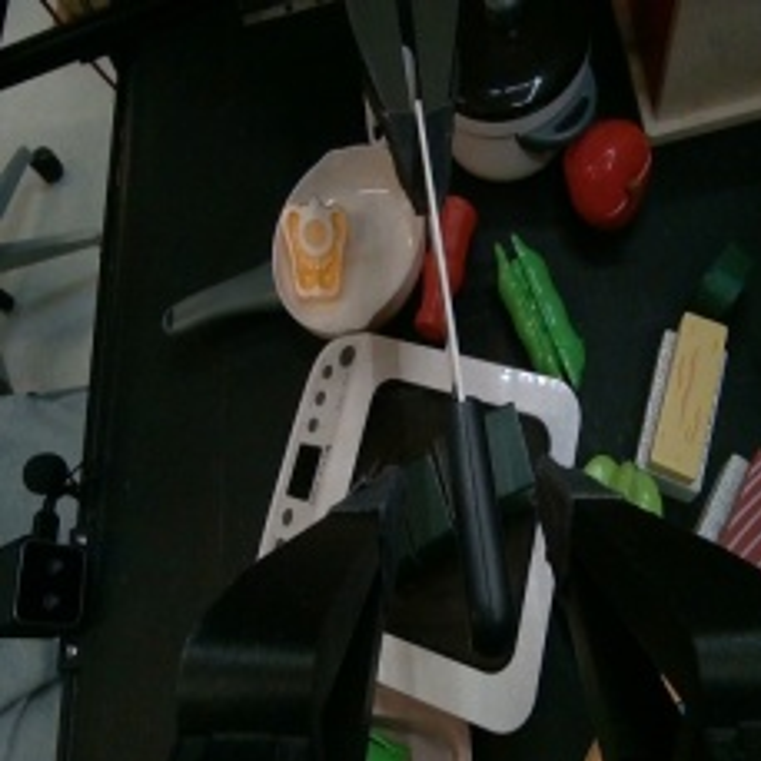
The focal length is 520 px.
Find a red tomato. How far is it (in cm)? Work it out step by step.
Location: (599, 167)
Edges: (566, 176), (649, 176)
Size in pixels = 649 - 566 = 83 px
True size: about 5.4 cm
Distance = focal length * true size / size in pixels = 520 * 5.4 / 83 = 33.8 cm
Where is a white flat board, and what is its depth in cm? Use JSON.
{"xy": [417, 616], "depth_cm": 29.2}
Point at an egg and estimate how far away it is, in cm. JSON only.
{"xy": [343, 240], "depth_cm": 39.3}
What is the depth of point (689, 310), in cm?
34.5
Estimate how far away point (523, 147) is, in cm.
36.4
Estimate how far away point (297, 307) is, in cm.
37.8
